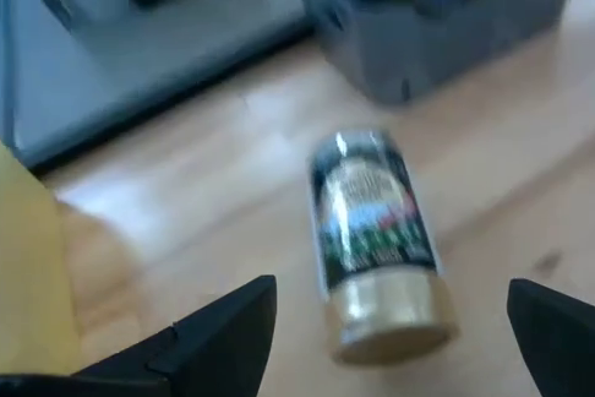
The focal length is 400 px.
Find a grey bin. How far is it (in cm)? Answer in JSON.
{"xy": [400, 44], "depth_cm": 24.6}
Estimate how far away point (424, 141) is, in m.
0.275
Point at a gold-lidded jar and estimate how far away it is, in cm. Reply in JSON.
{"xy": [387, 302], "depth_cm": 15.9}
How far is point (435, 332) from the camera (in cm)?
16.7
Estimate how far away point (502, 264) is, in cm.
22.0
